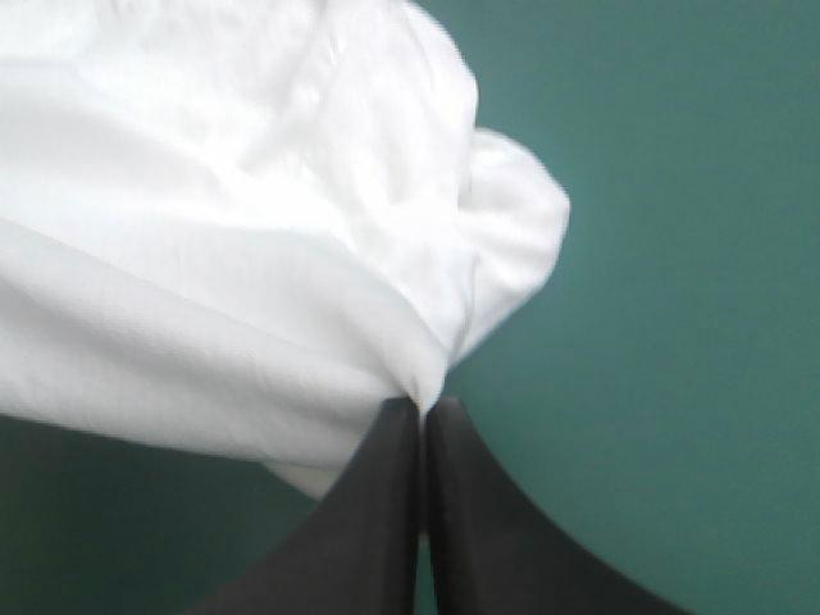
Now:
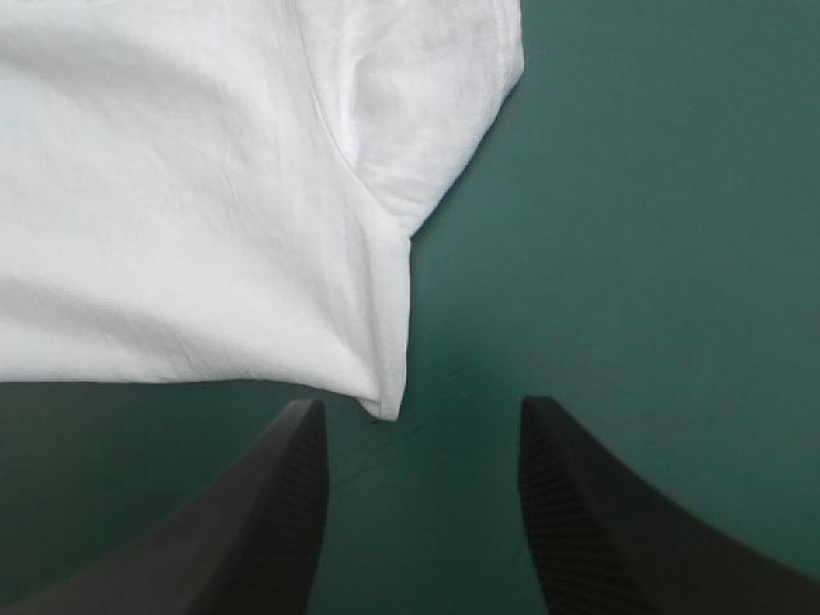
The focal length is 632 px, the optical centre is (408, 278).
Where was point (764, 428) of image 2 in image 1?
out of view
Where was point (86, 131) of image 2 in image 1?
out of view
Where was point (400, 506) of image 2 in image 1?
out of view
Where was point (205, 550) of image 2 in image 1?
on the gripper
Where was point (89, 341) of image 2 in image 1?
out of view
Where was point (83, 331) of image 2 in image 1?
out of view
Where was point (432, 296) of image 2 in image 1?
out of view
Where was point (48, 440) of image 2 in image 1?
out of view
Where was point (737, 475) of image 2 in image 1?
out of view
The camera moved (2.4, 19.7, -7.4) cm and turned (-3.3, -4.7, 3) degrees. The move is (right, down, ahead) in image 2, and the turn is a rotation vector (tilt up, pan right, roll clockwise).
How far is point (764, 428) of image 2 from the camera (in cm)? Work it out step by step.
In image 1: out of view, so can't triangulate
Depth by eye ≈ 28.0 cm
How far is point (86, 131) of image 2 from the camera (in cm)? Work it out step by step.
In image 1: out of view, so can't triangulate
Depth by eye ≈ 30.7 cm
